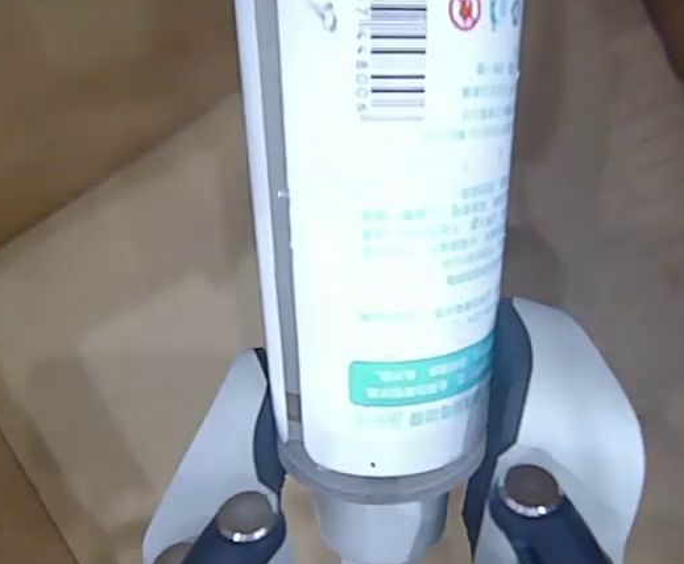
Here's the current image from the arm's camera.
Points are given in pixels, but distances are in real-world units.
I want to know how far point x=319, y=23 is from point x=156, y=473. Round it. About 16 centimetres.
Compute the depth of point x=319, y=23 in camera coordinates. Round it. About 8 centimetres.
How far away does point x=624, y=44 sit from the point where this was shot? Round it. About 16 centimetres.
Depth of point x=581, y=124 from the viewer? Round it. About 16 centimetres.
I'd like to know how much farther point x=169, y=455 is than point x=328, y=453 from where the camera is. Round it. About 9 centimetres.
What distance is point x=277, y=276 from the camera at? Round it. About 10 centimetres.
